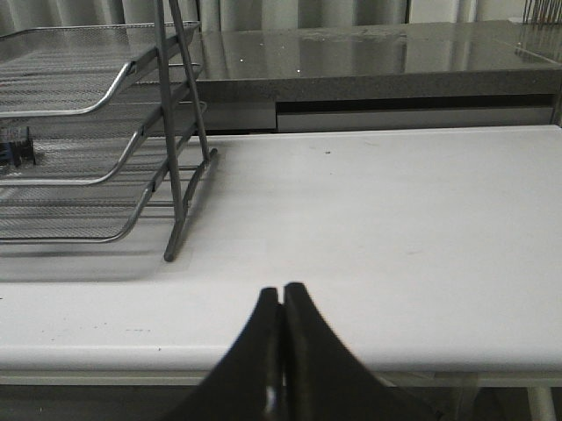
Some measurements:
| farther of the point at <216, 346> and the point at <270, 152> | the point at <270, 152> |
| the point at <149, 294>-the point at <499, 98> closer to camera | the point at <149, 294> |
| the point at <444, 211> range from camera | 50.1 centimetres |
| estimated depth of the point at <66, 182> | 37.4 centimetres |
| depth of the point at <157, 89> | 45.8 centimetres |
